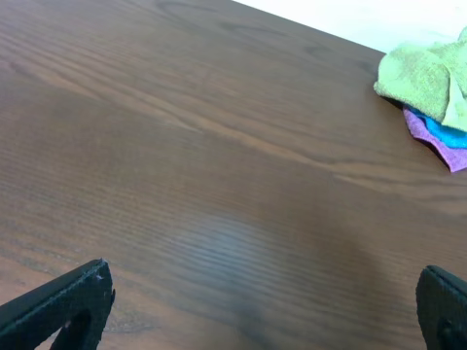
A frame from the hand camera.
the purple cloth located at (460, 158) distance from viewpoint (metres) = 0.386
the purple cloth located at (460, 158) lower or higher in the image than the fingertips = higher
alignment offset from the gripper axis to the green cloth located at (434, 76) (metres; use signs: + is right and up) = (+0.215, +0.019)
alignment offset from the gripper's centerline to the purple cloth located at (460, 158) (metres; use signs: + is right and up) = (+0.243, -0.072)
